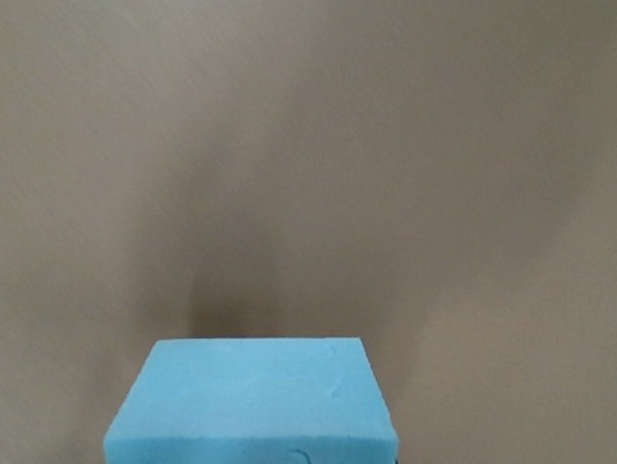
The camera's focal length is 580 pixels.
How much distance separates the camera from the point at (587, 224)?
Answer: It's about 21.1 cm away.
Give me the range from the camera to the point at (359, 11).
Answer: Roughly 18.5 cm from the viewpoint.
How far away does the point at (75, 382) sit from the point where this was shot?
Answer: Estimated at 18.2 cm.
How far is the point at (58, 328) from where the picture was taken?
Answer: Depth: 17.9 cm.
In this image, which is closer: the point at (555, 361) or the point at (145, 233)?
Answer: the point at (145, 233)
